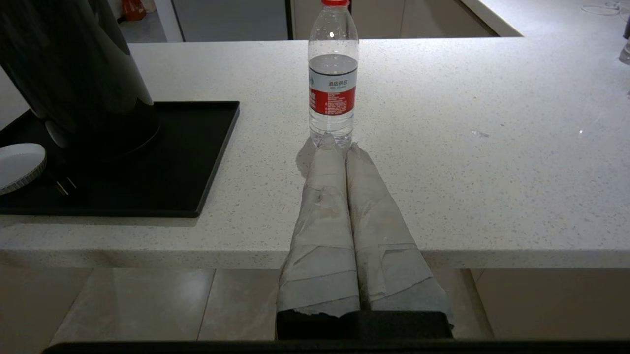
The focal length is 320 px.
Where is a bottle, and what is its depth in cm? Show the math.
Location: (333, 41)
Edge pixels: (309, 72), (357, 72)
Apparent size = 357 − 309 = 48 px
Physical size ≈ 6.0 cm
Depth = focal length × physical size / apparent size = 320 × 6.0 / 48 = 40.0 cm
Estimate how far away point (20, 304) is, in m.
0.95
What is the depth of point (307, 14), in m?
1.77
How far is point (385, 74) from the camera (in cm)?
62.8
